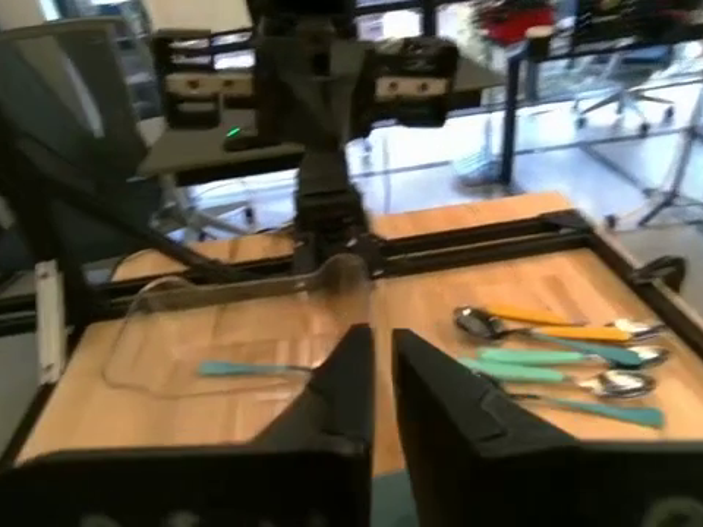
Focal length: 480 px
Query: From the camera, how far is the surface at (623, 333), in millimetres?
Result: Roughly 531 mm.
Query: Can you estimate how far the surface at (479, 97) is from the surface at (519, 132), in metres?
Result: Roughly 2.641 m.
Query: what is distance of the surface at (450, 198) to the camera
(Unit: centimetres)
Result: Roughly 264.4 cm.
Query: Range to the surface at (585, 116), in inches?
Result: Roughly 137.7 in.
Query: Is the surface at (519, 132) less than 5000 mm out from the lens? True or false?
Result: True.
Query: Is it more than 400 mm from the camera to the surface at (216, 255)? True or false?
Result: True.
